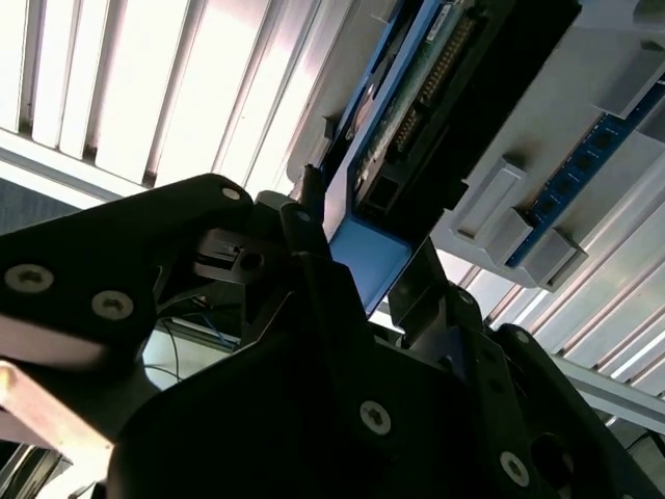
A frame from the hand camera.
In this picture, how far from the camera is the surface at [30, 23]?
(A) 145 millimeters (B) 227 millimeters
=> (B)
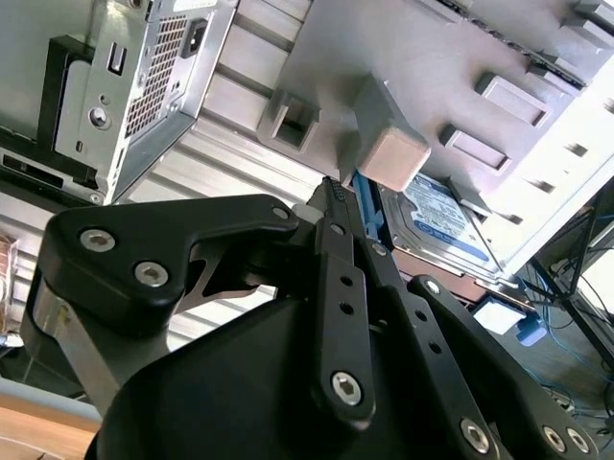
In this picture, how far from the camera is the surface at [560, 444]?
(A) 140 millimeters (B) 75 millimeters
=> (B)
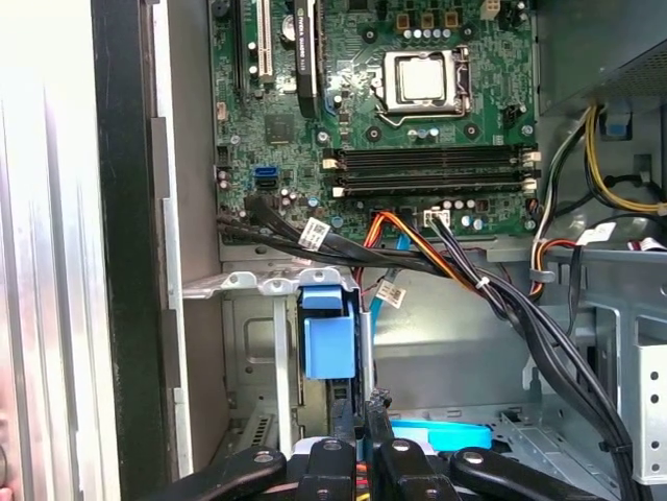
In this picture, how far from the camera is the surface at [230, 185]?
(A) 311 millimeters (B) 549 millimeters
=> (A)
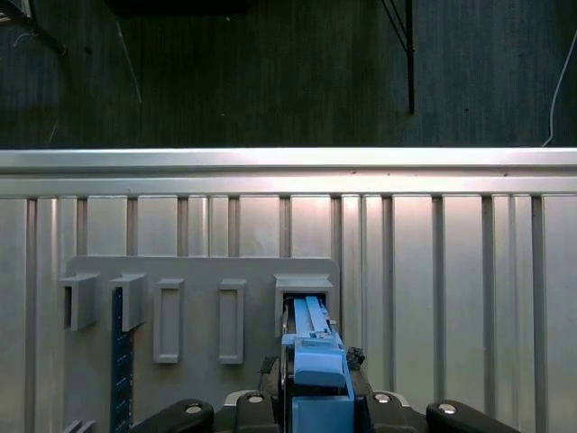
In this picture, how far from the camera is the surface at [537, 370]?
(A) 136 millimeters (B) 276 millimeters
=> (B)
